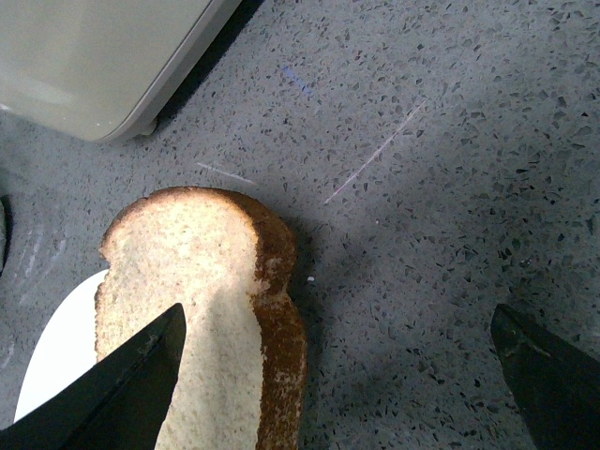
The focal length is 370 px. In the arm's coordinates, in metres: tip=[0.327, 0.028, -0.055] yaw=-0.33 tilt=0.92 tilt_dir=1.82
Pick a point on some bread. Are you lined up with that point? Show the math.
Bread: pixel (209, 250)
Spot straight below the gripper: (374, 312)
Error right in the image ≈ -0.040 m
Error up in the image ≈ 0.019 m
Image right, in the arm's axes = (cos(yaw), sin(yaw)) = (cos(-0.33), sin(-0.33)) = (0.946, -0.324)
Image up, in the arm's axes = (-sin(yaw), cos(yaw)) = (0.324, 0.946)
Move = error right * image right + error up * image up = -0.040 * (0.946, -0.324) + 0.019 * (0.324, 0.946) = (-0.032, 0.031) m
Goal = tip + move = (0.327, 0.028) + (-0.032, 0.031) = (0.295, 0.059) m
Length of the move = sqrt((-0.032)^2 + 0.031^2) = 0.045 m
Lined up (within 0.02 m)? 0.045 >= 0.02, so no
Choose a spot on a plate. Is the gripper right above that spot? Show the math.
Plate: pixel (63, 356)
Spot straight below the gripper: (374, 312)
Error right in the image ≈ -0.171 m
Error up in the image ≈ -0.027 m
Image right, in the arm's axes = (cos(yaw), sin(yaw)) = (cos(-0.33), sin(-0.33)) = (0.946, -0.324)
Image up, in the arm's axes = (-sin(yaw), cos(yaw)) = (0.324, 0.946)
Move = error right * image right + error up * image up = -0.171 * (0.946, -0.324) + (-0.027) * (0.324, 0.946) = (-0.171, 0.030) m
Goal = tip + move = (0.327, 0.028) + (-0.171, 0.030) = (0.156, 0.058) m
Length of the move = sqrt((-0.171)^2 + 0.030^2) = 0.174 m
Lined up (within 0.02 m)? 0.174 >= 0.02, so no
